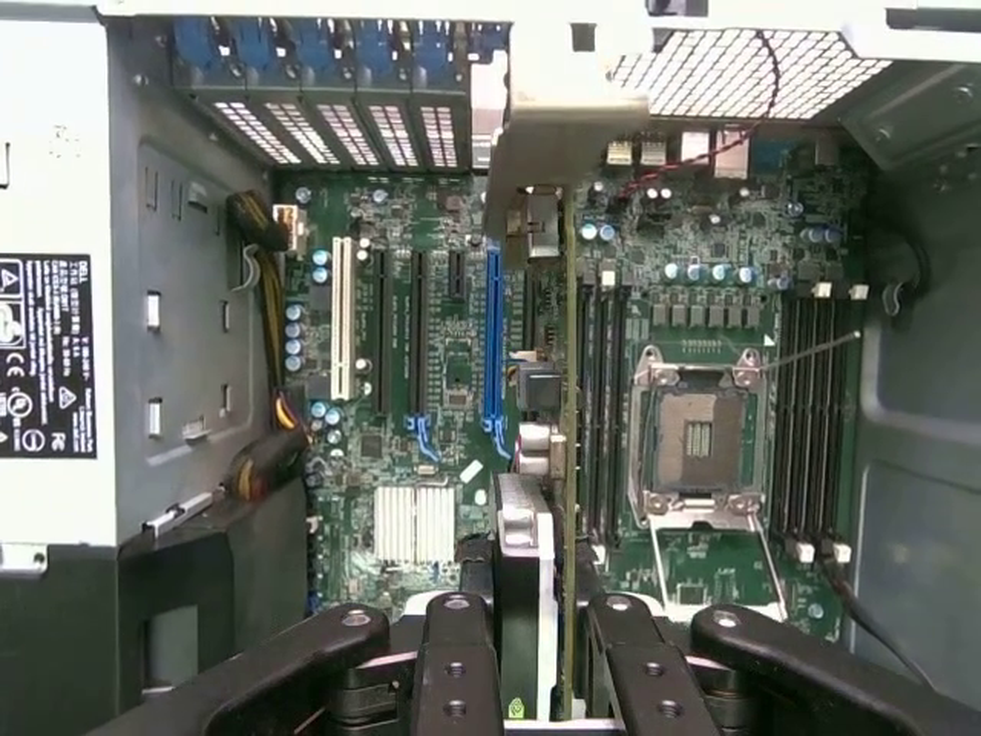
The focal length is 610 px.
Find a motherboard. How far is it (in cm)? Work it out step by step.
Pixel: (713, 272)
Edges: (286, 363), (856, 392)
Span in pixels = √((856 − 286)² + (392 − 363)²) = 571 px
Physical span ≈ 31.7 cm
Distance from the camera = focal length × physical span / span in pixels = 610 × 31.7 / 571 = 33.9 cm
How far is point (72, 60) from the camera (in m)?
0.184
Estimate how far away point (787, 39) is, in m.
0.214
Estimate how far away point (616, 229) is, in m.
0.332
